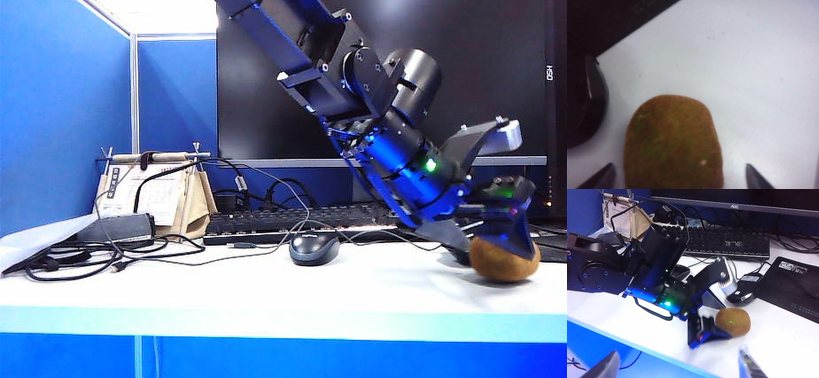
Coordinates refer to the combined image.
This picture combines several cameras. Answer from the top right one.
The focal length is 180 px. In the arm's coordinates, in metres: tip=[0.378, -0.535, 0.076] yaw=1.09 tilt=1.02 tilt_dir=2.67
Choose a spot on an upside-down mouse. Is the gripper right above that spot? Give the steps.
Upside-down mouse: pixel (586, 106)
Going straight down, the gripper lands at: (678, 166)
Error right in the image ≈ -0.056 m
Error up in the image ≈ 0.032 m
Image right, in the arm's axes = (cos(yaw), sin(yaw)) = (cos(1.09), sin(1.09)) = (0.462, 0.887)
Image up, in the arm's axes = (-sin(yaw), cos(yaw)) = (-0.887, 0.462)
Move = error right × image right + error up × image up = -0.056 × (0.462, 0.887) + 0.032 × (-0.887, 0.462) = (-0.054, -0.035) m
New position = tip + move = (0.378, -0.535) + (-0.054, -0.035) = (0.324, -0.570) m
Length of the move = √((-0.054)² + (-0.035)²) = 0.064 m
Lined up (within 0.02 m)? 0.064 ≥ 0.02, so no
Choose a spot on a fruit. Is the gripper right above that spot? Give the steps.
Fruit: pixel (673, 142)
Going straight down, the gripper lands at: (678, 166)
Error right in the image ≈ -0.002 m
Error up in the image ≈ 0.009 m
Image right, in the arm's axes = (cos(yaw), sin(yaw)) = (cos(1.09), sin(1.09)) = (0.462, 0.887)
Image up, in the arm's axes = (-sin(yaw), cos(yaw)) = (-0.887, 0.462)
Move = error right × image right + error up × image up = -0.002 × (0.462, 0.887) + 0.009 × (-0.887, 0.462) = (-0.009, 0.002) m
New position = tip + move = (0.378, -0.535) + (-0.009, 0.002) = (0.369, -0.533) m
Length of the move = √((-0.009)² + 0.002²) = 0.009 m
Lined up (within 0.02 m)? 0.009 < 0.02, so yes
